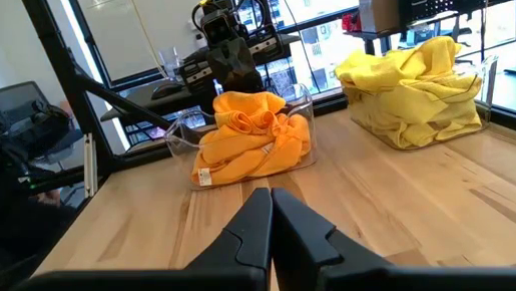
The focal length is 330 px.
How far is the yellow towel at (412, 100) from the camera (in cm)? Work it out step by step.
Real size ≈ 15.0 cm
Opposite edges: (403, 50), (421, 146)
Size in pixels = √((421 − 403)² + (146 − 50)²) = 98 px
Distance from the camera = focal length × real size / size in pixels = 330 × 15.0 / 98 = 50.5 cm
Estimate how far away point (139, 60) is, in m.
3.435
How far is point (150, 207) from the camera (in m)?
0.564
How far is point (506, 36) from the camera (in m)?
3.030
